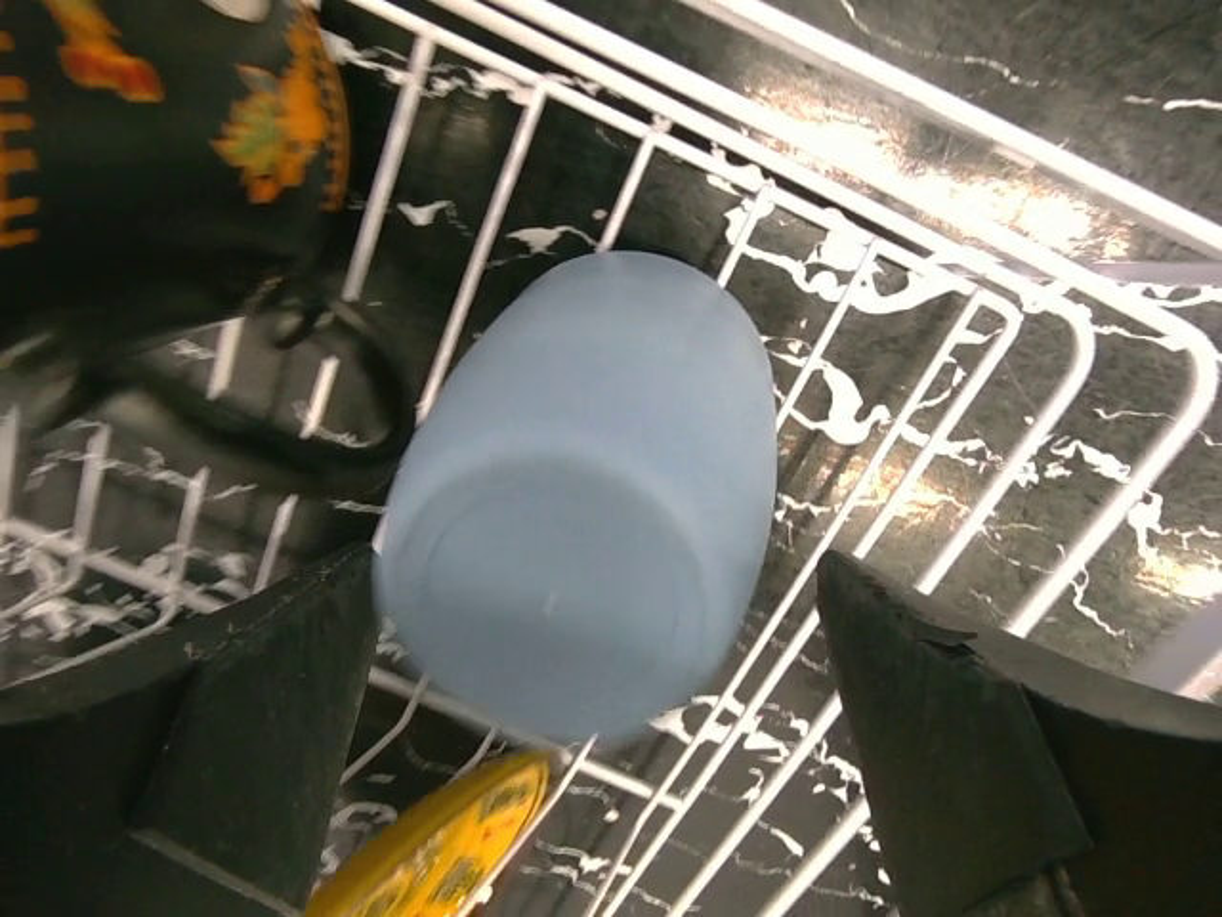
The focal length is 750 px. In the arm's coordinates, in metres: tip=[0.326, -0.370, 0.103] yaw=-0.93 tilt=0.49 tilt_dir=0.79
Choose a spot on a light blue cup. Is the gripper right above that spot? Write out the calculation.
Light blue cup: pixel (583, 507)
Going straight down, the gripper lands at: (604, 562)
Error right in the picture ≈ 0.000 m
Error up in the picture ≈ 0.032 m
Picture right, in the arm's axes = (cos(yaw), sin(yaw)) = (cos(-0.93), sin(-0.93)) = (0.598, -0.802)
Picture up, in the arm's axes = (-sin(yaw), cos(yaw)) = (0.802, 0.598)
Move = error right · picture right + error up · picture up = 0.000 · (0.598, -0.802) + 0.032 · (0.802, 0.598) = (0.026, 0.019) m
Goal = tip + move = (0.326, -0.370) + (0.026, 0.019) = (0.352, -0.351) m
Distance to move = √(0.026² + 0.019²) = 0.032 m
Lined up (within 0.02 m)? 0.032 ≥ 0.02, so no
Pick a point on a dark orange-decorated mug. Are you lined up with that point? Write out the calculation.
Dark orange-decorated mug: pixel (153, 153)
Going straight down, the gripper lands at: (604, 562)
Error right in the picture ≈ -0.072 m
Error up in the picture ≈ 0.075 m
Picture right, in the arm's axes = (cos(yaw), sin(yaw)) = (cos(-0.93), sin(-0.93)) = (0.598, -0.802)
Picture up, in the arm's axes = (-sin(yaw), cos(yaw)) = (0.802, 0.598)
Move = error right · picture right + error up · picture up = -0.072 · (0.598, -0.802) + 0.075 · (0.802, 0.598) = (0.017, 0.103) m
Goal = tip + move = (0.326, -0.370) + (0.017, 0.103) = (0.343, -0.267) m
Distance to move = √(0.017² + 0.103²) = 0.104 m
Lined up (within 0.02 m)? 0.104 ≥ 0.02, so no
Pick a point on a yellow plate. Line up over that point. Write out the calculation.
Yellow plate: pixel (430, 851)
Going straight down, the gripper lands at: (604, 562)
Error right in the picture ≈ -0.045 m
Error up in the picture ≈ -0.090 m
Picture right, in the arm's axes = (cos(yaw), sin(yaw)) = (cos(-0.93), sin(-0.93)) = (0.598, -0.802)
Picture up, in the arm's axes = (-sin(yaw), cos(yaw)) = (0.802, 0.598)
Move = error right · picture right + error up · picture up = -0.045 · (0.598, -0.802) + (-0.090) · (0.802, 0.598) = (-0.099, -0.018) m
Goal = tip + move = (0.326, -0.370) + (-0.099, -0.018) = (0.227, -0.388) m
Distance to move = √((-0.099)² + (-0.018)²) = 0.101 m
Lined up to begin with (within 0.02 m)? 0.101 ≥ 0.02, so no
